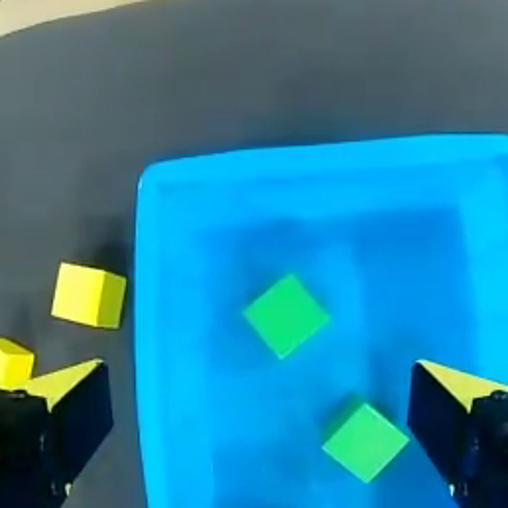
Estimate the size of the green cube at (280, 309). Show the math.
True size ≈ 2.8 cm
Edge pixels: (265, 291), (306, 339)
Size in pixels = √((306 − 265)² + (339 − 291)²) = 63 px
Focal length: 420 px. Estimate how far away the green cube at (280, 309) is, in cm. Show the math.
Depth = focal length × true size / size in pixels = 420 × 2.8 / 63 = 18.7 cm
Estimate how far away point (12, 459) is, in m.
0.053
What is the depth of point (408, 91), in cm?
24.9
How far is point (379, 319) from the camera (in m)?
0.210
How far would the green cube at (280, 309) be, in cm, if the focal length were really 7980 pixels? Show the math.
Depth = focal length × true size / size in pixels = 7980 × 2.8 / 63 = 354.7 cm
